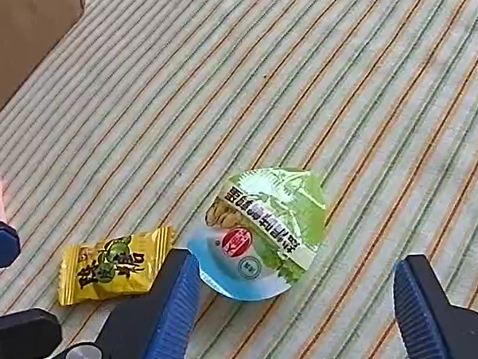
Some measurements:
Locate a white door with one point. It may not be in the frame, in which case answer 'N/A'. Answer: N/A
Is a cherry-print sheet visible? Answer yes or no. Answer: no
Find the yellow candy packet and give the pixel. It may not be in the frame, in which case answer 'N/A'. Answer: (113, 266)
